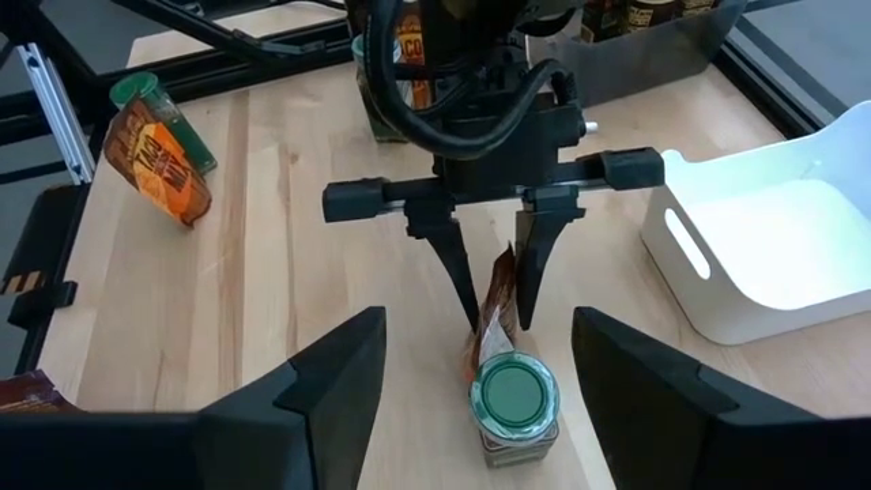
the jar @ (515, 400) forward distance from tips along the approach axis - 0.083 meters
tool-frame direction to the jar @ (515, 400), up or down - down
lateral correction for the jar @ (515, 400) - right
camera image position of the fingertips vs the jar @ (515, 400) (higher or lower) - higher
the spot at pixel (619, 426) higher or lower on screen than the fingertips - lower
